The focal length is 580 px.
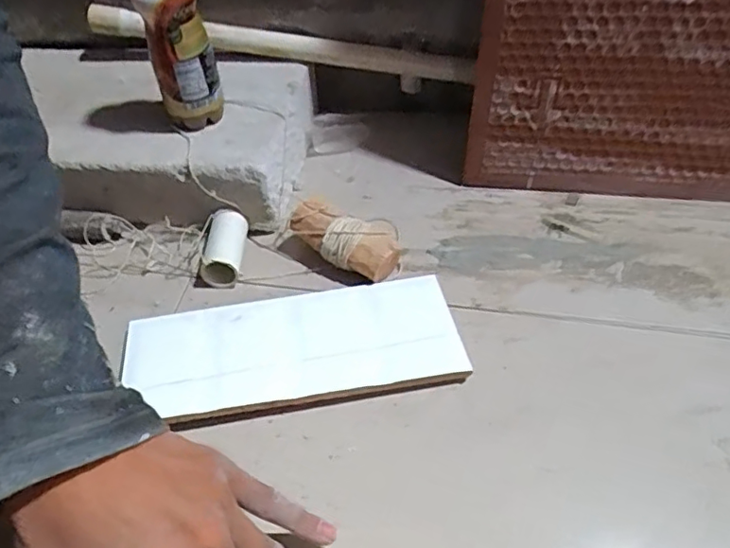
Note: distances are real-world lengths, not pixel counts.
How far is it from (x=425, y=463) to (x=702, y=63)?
366mm

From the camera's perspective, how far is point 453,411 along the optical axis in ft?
1.327

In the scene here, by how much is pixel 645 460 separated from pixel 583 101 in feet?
0.944

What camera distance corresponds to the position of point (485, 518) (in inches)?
13.88

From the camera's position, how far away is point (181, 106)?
0.495 m

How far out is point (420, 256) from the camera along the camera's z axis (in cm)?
50.3

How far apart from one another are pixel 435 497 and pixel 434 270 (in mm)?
197

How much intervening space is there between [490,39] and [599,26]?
0.267 feet

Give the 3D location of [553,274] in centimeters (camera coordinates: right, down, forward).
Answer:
(15.3, 0.1, 48.5)

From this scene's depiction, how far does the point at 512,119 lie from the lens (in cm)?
51.4

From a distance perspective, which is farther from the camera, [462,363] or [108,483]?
[462,363]

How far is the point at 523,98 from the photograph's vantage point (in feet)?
1.645

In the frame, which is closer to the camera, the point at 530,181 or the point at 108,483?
the point at 108,483

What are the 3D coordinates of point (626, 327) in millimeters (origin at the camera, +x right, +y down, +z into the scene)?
(196, 41, 449)

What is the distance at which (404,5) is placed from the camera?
0.542 meters

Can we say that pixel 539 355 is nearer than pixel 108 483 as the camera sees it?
No

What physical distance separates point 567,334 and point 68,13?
56.3cm

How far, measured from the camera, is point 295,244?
0.526 meters

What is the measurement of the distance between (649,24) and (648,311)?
215mm

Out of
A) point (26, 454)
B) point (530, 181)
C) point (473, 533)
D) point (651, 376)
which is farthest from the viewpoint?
point (530, 181)

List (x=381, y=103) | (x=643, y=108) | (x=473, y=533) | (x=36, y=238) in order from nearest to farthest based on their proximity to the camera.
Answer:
(x=36, y=238)
(x=473, y=533)
(x=643, y=108)
(x=381, y=103)

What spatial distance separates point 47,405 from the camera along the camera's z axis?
241mm

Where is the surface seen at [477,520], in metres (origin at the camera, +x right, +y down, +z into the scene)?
(0.069, 0.151, 0.353)
